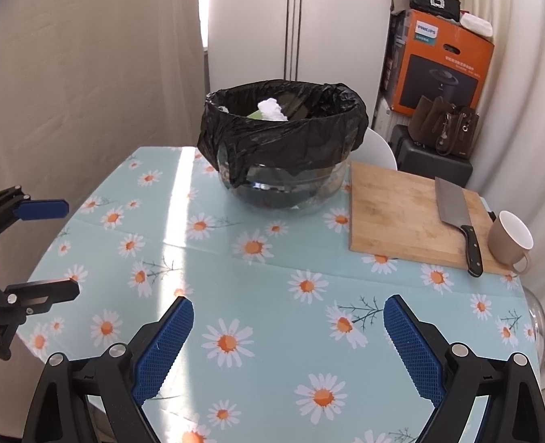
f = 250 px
Query: Does the photo show a wooden cutting board? Return a boolean.
Result: true
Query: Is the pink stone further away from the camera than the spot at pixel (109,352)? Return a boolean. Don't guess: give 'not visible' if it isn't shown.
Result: not visible
Query: What's the distance from my viewpoint to the cleaver? Don't guess: give 'not visible' if it isn't shown.
Result: 392 mm from the camera.
Query: Locate the orange box and estimate the distance from the camera (mm). Don't guess: give 'not visible' if it isn't shown.
Result: (440,67), 749 mm
